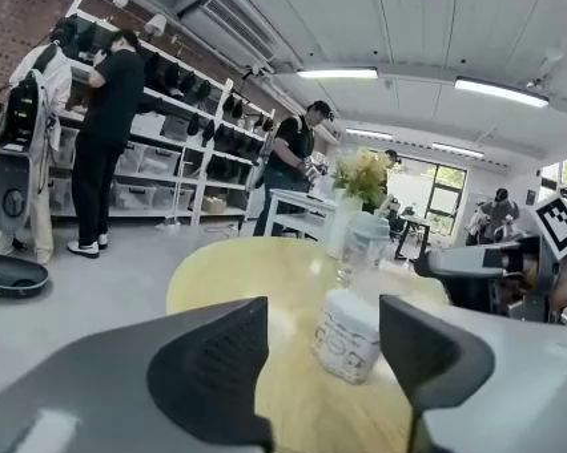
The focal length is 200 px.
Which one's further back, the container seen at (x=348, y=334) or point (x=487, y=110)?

Point (x=487, y=110), by depth.

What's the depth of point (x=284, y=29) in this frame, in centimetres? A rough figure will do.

Its depth is about 201cm.

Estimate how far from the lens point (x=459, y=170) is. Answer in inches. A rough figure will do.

It's about 156in away.

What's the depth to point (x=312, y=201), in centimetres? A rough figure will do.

152cm from the camera.

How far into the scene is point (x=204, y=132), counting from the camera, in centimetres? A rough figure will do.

Estimated at 234cm.

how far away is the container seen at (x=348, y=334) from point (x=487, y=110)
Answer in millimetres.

Approximately 4142mm.

